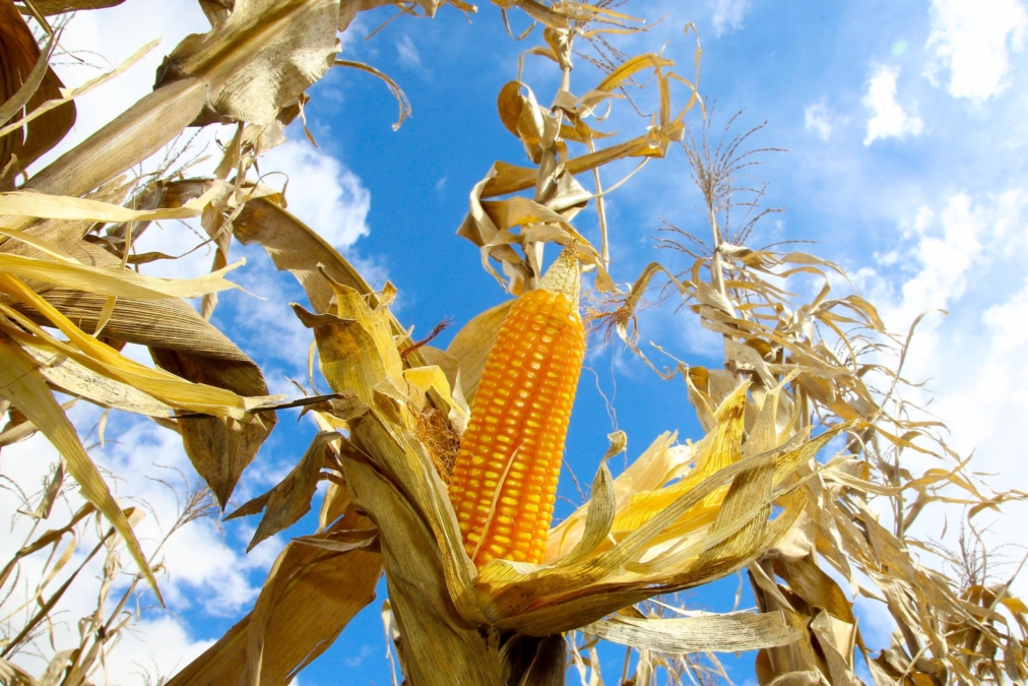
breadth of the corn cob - 5.5 cm.
